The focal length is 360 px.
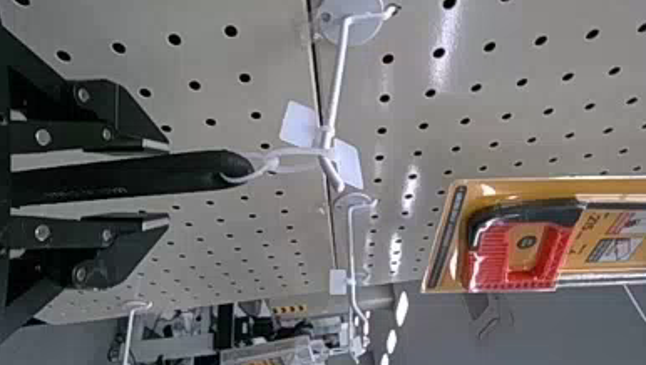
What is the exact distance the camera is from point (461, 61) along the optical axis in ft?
0.699

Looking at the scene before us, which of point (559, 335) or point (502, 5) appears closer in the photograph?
point (502, 5)

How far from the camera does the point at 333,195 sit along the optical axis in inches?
12.36

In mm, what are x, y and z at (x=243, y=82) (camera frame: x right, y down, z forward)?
(-46, -58, 208)

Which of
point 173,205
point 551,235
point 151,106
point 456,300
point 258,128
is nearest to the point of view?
point 151,106

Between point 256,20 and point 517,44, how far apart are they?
0.147 m

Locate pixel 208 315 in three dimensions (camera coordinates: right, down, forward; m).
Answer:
(-0.740, 0.859, 2.304)

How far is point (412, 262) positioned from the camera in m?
0.438

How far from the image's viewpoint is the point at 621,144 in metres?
0.292

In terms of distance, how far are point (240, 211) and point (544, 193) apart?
0.232 metres

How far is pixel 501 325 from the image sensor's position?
90.52 inches

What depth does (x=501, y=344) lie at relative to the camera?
2.258m

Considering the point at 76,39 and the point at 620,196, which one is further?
the point at 620,196

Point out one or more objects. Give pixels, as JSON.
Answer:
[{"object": "white wire hook", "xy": [350, 22]}, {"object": "thin white plastic tie", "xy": [270, 156]}]

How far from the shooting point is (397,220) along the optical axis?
0.354 metres

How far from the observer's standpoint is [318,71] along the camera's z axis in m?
0.209

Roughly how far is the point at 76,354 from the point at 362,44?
7.802ft

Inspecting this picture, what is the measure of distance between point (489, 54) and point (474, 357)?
2706 mm
